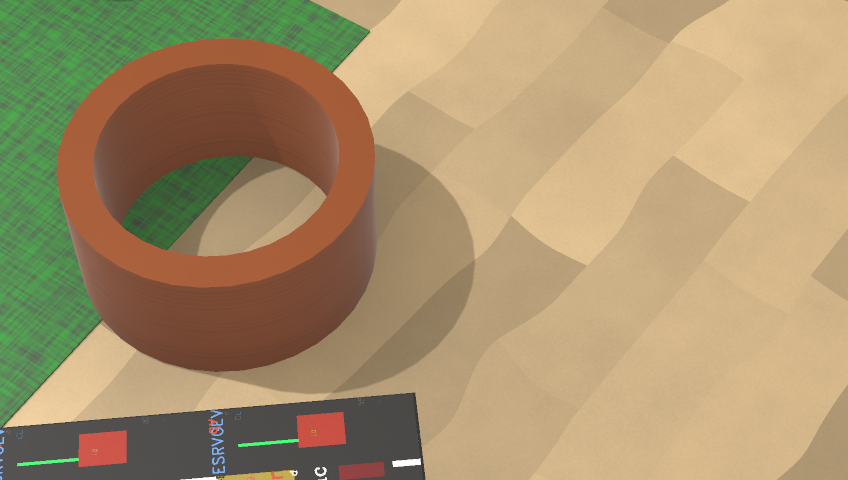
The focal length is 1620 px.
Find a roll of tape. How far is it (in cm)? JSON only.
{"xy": [204, 122], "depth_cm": 54.6}
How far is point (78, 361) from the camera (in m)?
0.515
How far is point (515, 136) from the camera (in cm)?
57.1
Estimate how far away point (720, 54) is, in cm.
59.5
